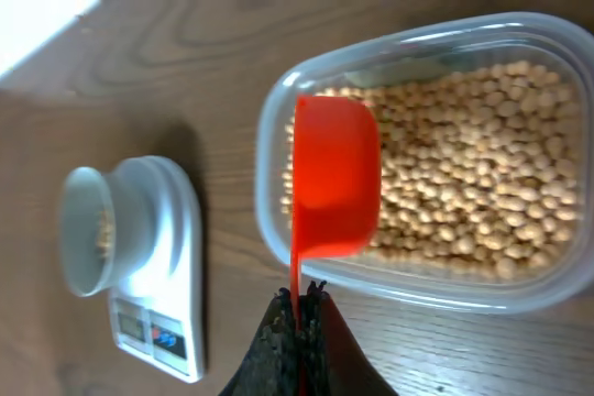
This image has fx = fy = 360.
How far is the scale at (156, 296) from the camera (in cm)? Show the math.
Actual size ≈ 22.1 cm
Opposite edges: (153, 156), (156, 366)
Apparent size = √((156 - 153)² + (366 - 156)²) = 210 px
Distance = focal length × actual size / apparent size = 360 × 22.1 / 210 = 37.9 cm
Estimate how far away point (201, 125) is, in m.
0.36
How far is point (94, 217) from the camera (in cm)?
38.1
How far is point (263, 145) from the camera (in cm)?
20.9
